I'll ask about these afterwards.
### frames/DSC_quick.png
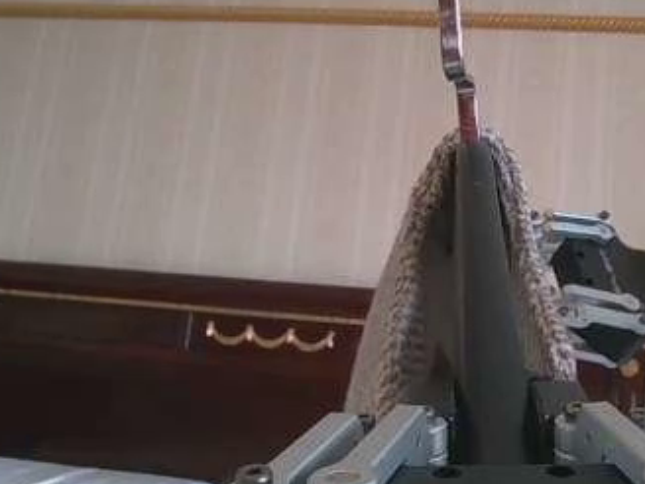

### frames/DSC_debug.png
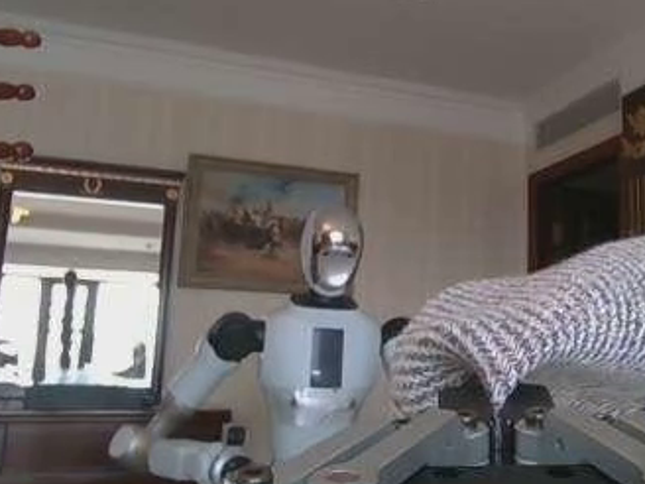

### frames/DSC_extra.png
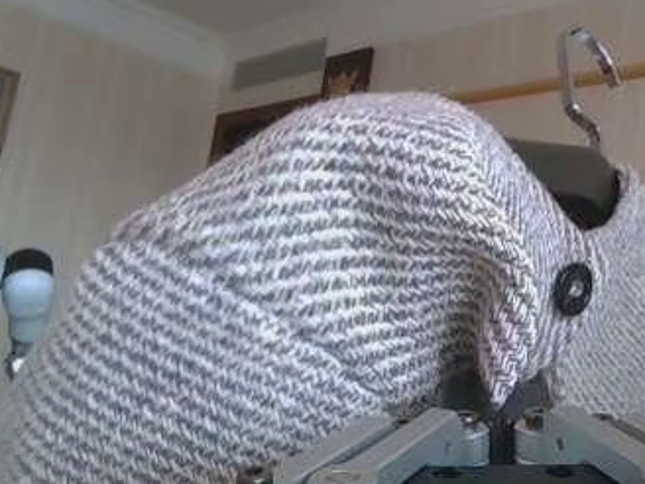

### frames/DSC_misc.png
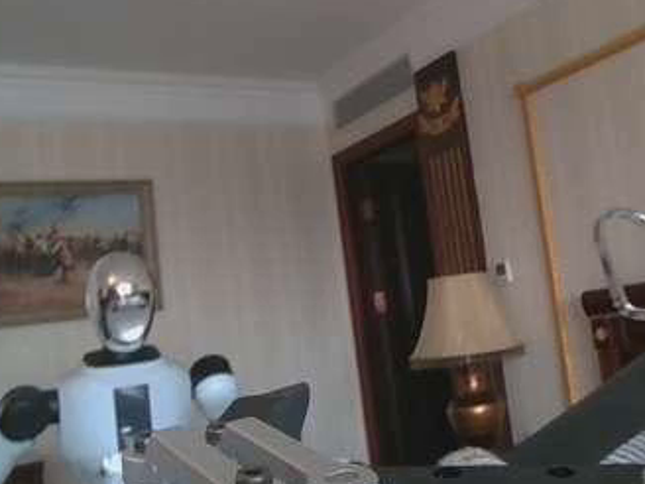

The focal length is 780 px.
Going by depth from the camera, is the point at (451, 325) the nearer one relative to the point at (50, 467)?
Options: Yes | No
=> Yes
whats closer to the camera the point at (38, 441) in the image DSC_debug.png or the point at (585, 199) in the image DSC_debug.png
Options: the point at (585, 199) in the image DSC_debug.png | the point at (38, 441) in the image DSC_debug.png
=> the point at (38, 441) in the image DSC_debug.png
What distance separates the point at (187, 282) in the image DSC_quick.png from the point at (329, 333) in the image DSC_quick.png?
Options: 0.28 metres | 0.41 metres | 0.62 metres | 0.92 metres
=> 0.41 metres
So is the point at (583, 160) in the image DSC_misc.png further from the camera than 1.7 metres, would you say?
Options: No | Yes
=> Yes
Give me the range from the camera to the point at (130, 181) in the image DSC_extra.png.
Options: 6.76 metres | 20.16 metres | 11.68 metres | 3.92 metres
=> 3.92 metres
